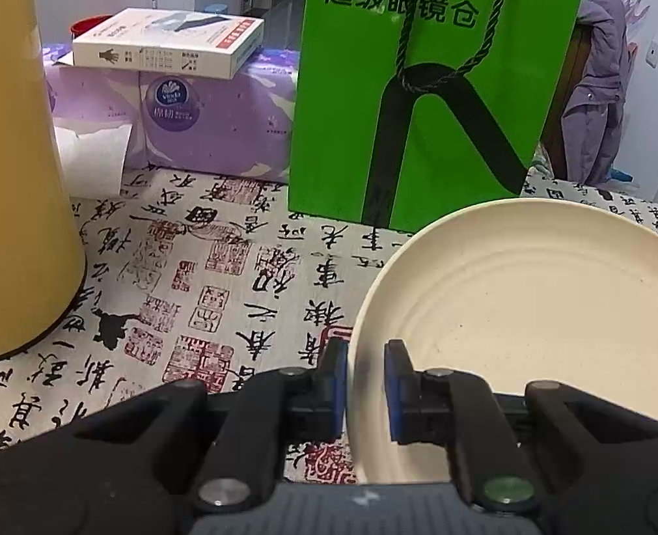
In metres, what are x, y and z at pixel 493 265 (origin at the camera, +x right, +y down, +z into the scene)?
(0.072, 0.000, 0.207)

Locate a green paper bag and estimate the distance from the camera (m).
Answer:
(436, 58), 0.283 m

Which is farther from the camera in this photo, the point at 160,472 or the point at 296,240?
the point at 296,240

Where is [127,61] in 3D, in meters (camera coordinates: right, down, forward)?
(-0.151, -0.147, 0.313)

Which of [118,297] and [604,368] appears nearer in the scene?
[604,368]

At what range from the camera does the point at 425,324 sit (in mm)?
186

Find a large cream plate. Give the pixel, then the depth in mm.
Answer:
(560, 318), 198 mm

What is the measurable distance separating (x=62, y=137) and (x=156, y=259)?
0.14 m

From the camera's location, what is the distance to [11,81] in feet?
0.61

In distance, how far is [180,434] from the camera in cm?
7.9

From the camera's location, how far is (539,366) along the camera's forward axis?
185 millimetres

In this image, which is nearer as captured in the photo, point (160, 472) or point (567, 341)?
point (160, 472)

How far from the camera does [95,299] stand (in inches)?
11.43

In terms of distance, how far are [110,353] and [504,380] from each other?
21.1cm

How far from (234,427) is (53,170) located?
0.778ft

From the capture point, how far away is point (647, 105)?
1.41 m

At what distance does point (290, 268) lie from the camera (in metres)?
0.32

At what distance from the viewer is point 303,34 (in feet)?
0.95

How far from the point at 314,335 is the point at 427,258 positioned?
0.382ft
